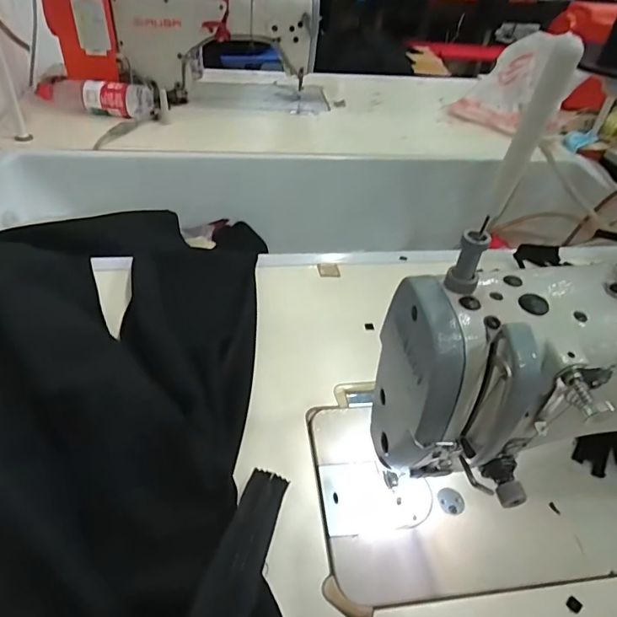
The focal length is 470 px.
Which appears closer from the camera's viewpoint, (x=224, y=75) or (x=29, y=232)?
(x=29, y=232)

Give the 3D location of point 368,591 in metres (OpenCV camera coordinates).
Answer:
(0.047, 0.218, 0.363)

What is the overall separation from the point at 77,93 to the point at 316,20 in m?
0.519

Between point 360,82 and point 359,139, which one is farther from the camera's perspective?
point 360,82

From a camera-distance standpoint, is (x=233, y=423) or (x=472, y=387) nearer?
(x=472, y=387)

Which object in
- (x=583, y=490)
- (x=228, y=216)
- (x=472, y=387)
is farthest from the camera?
(x=228, y=216)

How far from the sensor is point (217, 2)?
0.951 metres

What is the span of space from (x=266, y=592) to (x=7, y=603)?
0.160 metres

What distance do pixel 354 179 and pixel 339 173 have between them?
1.28 inches

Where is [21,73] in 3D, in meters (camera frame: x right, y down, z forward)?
(-0.643, -0.526, 1.054)

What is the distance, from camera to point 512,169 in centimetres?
21.5

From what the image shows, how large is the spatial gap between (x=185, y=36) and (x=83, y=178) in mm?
388

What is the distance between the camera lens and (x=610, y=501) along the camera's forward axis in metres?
0.420

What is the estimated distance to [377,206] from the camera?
0.957m

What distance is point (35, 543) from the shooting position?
313 millimetres

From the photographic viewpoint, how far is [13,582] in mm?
297

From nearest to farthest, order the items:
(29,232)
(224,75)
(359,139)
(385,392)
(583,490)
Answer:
(385,392)
(583,490)
(29,232)
(359,139)
(224,75)

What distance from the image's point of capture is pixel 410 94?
1.192 m

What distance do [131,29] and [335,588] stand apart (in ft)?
3.463

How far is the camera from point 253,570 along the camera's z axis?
0.955 ft

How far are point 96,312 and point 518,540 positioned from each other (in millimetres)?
487

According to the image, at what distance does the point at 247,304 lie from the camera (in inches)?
22.20

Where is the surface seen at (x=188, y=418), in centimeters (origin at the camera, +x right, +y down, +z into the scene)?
(-9.7, 8.9, 38.1)
